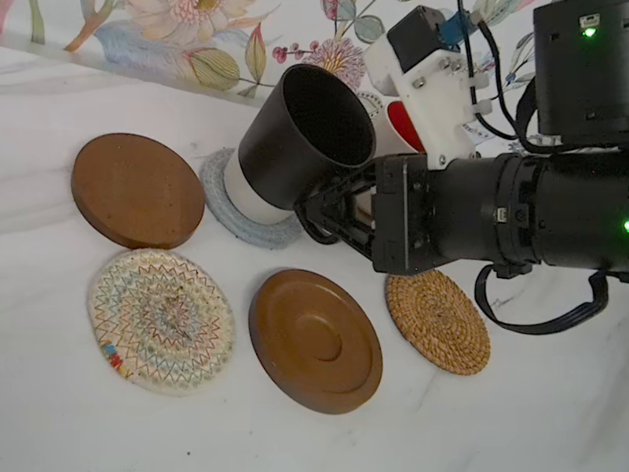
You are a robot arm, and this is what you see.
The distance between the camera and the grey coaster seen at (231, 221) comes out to 434 millimetres.
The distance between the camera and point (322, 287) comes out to 436 millimetres.
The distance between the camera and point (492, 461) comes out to 444 millimetres.
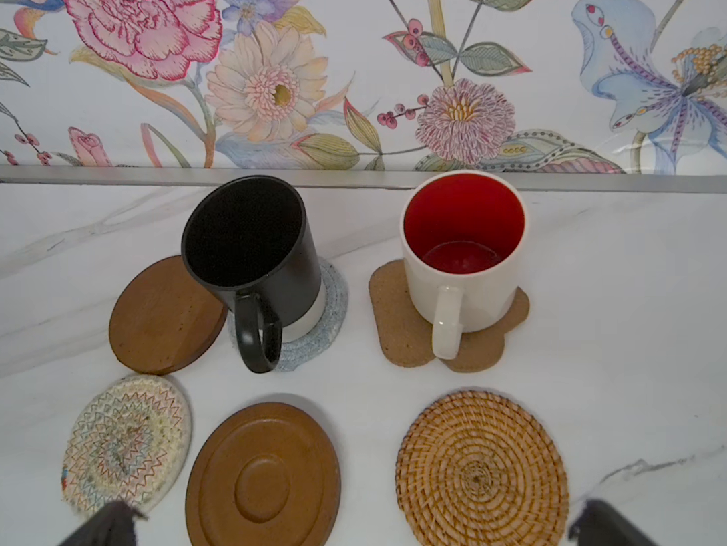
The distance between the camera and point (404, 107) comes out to 429 millimetres.
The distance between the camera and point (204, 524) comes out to 299 millimetres.
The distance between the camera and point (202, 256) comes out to 313 millimetres.
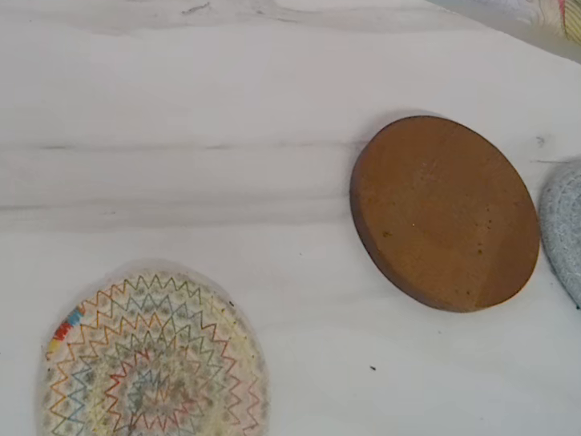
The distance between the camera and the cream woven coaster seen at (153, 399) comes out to 236 millimetres.
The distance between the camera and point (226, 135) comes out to 303 millimetres.
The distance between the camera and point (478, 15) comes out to 430 millimetres.
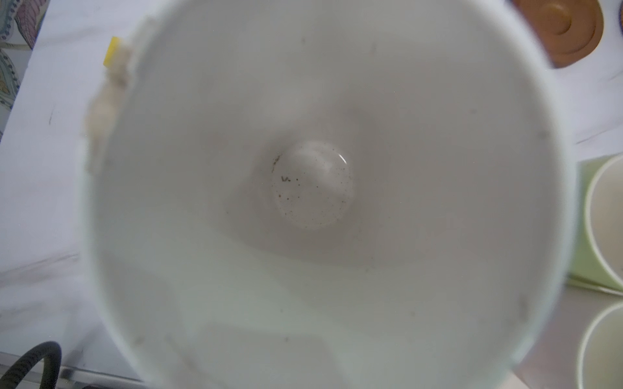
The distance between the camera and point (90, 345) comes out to 208 millimetres.
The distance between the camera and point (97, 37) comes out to 243 millimetres.
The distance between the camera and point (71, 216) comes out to 220 millimetres.
